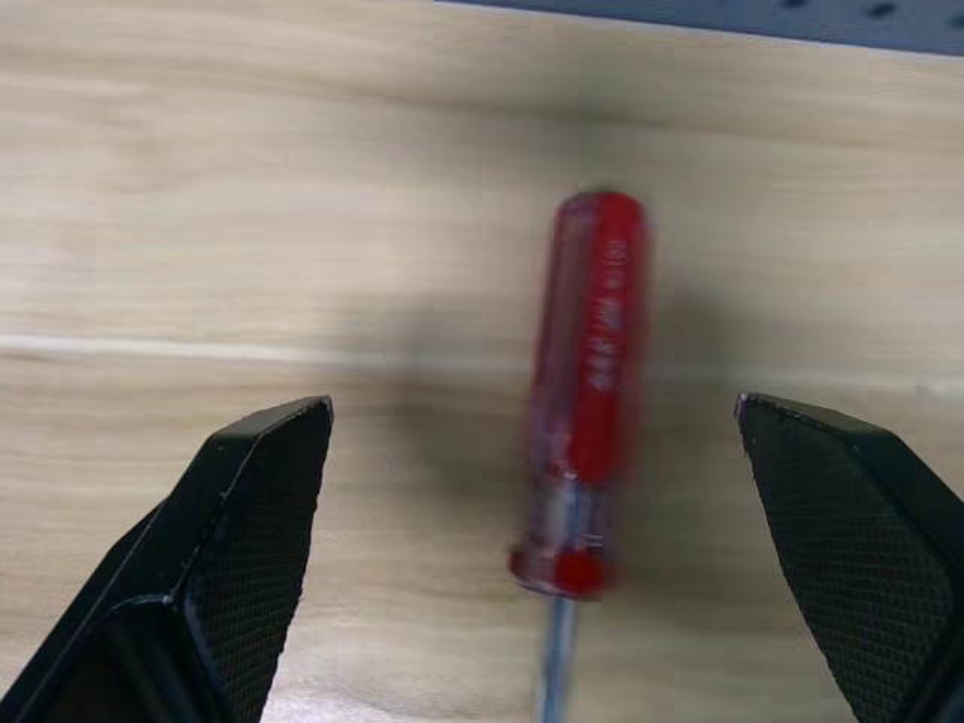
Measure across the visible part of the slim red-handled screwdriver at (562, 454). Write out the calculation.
True size ~ 2.0 cm
Opposite edges: (529, 450), (623, 462)
Apparent size = sqrt((623 - 529)**2 + (462 - 450)**2) = 95 px
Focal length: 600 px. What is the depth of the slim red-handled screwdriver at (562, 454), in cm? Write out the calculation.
Depth = focal length * true size / apparent size = 600 * 2.0 / 95 = 12.6 cm
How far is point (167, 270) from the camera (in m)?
0.14
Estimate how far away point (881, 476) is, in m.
0.07
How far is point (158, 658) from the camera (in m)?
0.06
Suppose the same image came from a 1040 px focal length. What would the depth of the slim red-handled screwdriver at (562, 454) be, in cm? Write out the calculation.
Depth = focal length * true size / apparent size = 1040 * 2.0 / 95 = 21.9 cm
